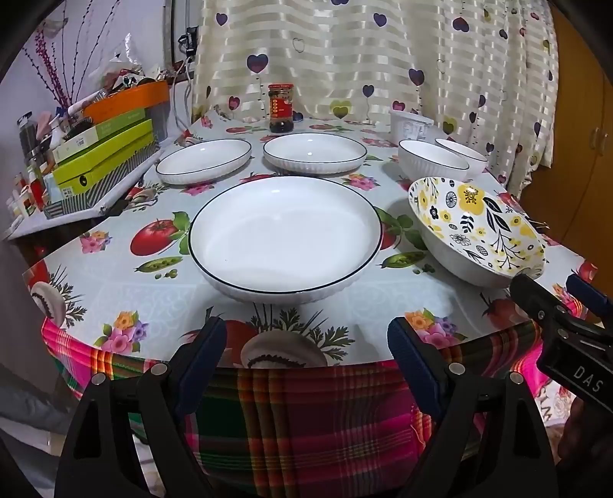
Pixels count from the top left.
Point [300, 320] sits 17.0 centimetres from the camera.
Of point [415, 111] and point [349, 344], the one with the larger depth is point [415, 111].
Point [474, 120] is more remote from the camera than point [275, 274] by 39.4 centimetres.
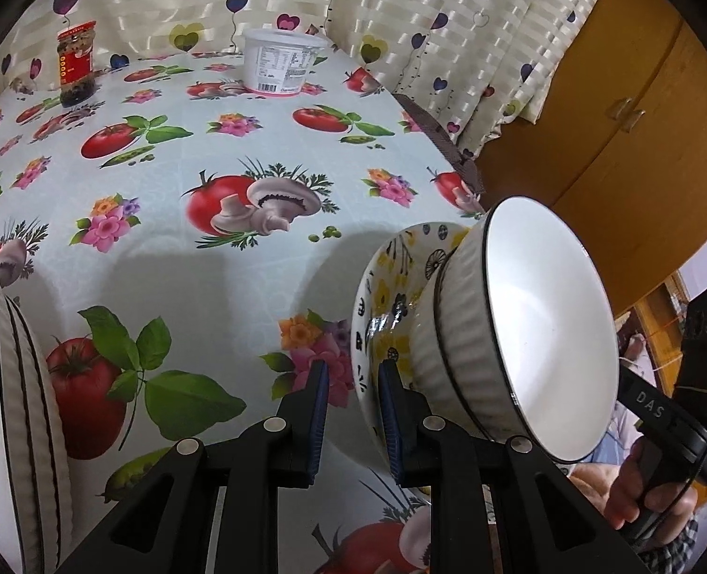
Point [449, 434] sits 7.0 centimetres from the camera.
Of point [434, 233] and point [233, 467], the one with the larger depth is point [434, 233].
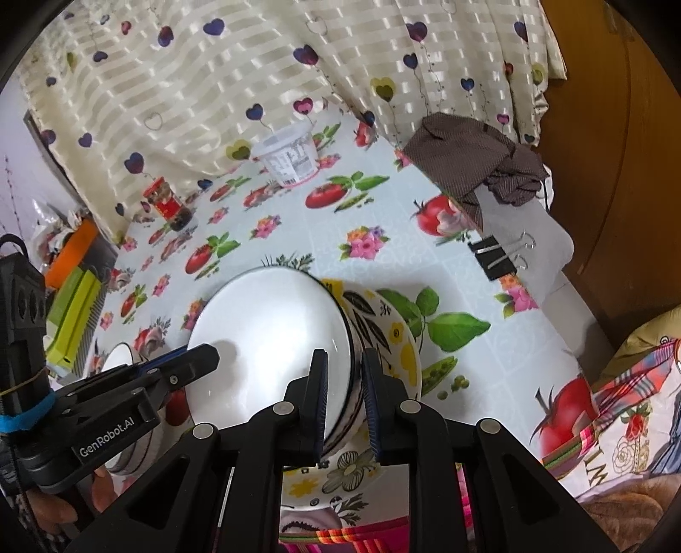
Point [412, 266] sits 25.4 centimetres from the camera.
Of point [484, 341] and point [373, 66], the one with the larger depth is point [373, 66].
